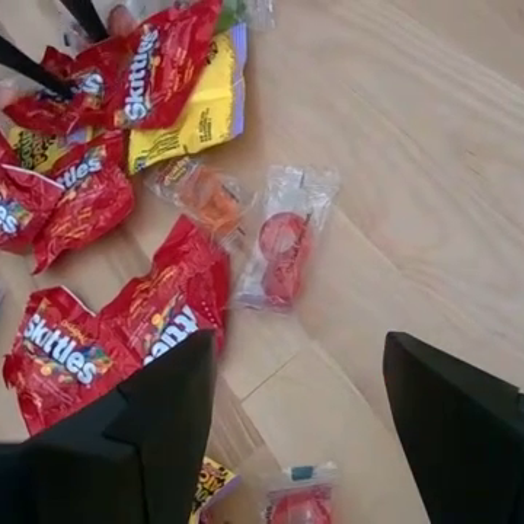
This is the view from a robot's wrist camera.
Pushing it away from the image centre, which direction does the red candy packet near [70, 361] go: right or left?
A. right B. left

B

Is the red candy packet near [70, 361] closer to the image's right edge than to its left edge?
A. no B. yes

A

